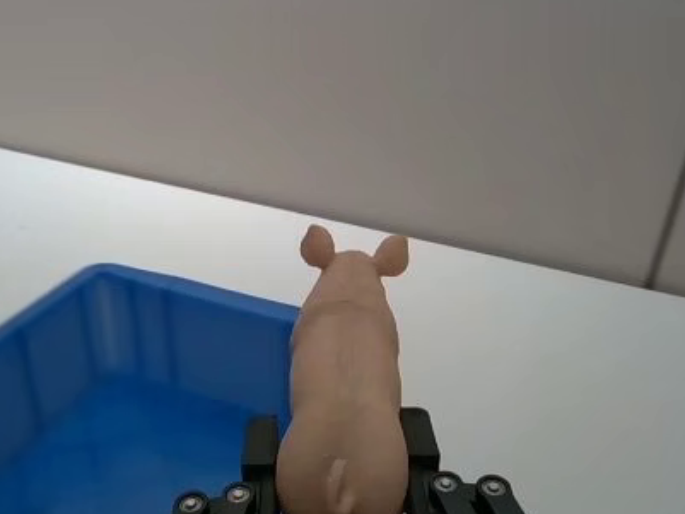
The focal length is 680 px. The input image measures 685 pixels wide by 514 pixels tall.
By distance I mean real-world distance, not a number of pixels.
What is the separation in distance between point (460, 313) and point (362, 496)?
1.120 ft

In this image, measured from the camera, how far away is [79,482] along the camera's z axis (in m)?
0.32

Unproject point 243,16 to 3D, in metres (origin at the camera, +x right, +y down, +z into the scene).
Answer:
(-0.081, -0.197, 0.548)

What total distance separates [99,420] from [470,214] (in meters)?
0.34

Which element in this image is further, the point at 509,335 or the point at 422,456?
the point at 509,335

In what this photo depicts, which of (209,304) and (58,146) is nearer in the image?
(209,304)

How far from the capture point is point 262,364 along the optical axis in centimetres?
36.2

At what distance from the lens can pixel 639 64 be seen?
1.527 ft

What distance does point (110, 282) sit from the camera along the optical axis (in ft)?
1.22

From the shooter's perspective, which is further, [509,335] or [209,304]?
[509,335]

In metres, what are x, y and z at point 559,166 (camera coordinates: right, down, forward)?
(0.165, -0.069, 0.519)

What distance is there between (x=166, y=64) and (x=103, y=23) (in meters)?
0.07

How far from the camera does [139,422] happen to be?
1.190 feet

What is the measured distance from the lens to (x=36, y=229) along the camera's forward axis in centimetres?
55.7

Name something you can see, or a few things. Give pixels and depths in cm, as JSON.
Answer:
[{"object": "box", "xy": [33, 349], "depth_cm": 33.4}, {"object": "pink doll", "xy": [347, 400], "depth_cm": 15.2}]

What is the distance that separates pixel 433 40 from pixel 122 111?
12.07 inches

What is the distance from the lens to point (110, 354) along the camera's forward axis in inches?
15.40

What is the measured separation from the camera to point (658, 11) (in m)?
0.45
